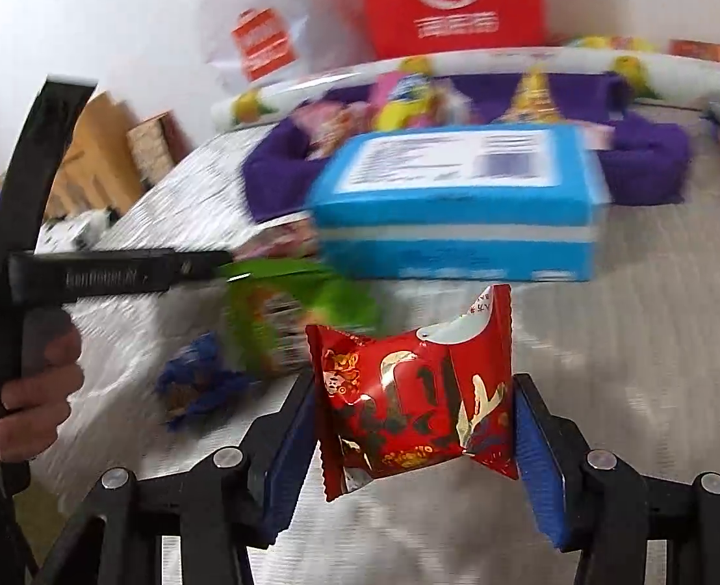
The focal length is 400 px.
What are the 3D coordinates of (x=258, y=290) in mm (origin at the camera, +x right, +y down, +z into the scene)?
(-47, -1, 180)

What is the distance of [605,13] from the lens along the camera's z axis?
0.385 m

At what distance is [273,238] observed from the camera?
10.50 inches

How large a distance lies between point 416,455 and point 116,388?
0.231 m

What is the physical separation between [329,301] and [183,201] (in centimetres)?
32.8

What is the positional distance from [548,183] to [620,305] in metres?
0.075

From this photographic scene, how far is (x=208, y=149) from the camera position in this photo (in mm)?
542

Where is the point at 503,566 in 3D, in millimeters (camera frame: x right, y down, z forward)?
(48, 101, 114)

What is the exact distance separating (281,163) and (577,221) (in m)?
0.236

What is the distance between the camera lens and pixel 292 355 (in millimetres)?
197

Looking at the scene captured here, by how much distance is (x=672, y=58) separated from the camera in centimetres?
28.9

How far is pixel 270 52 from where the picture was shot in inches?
18.88

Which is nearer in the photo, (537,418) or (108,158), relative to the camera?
(537,418)

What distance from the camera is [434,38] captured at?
1.398 feet

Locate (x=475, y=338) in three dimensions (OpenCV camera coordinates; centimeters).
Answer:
(3.0, 1.2, 10.0)

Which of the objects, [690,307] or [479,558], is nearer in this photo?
[479,558]

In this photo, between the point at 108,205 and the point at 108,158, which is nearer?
the point at 108,158

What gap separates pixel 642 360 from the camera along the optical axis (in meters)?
0.151

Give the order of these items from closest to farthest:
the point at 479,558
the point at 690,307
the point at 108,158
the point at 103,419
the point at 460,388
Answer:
the point at 460,388 → the point at 479,558 → the point at 690,307 → the point at 103,419 → the point at 108,158

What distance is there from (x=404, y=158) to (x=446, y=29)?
1.060ft

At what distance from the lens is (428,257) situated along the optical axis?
0.216m

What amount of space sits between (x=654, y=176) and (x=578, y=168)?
0.303ft

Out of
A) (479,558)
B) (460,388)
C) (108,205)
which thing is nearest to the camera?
(460,388)
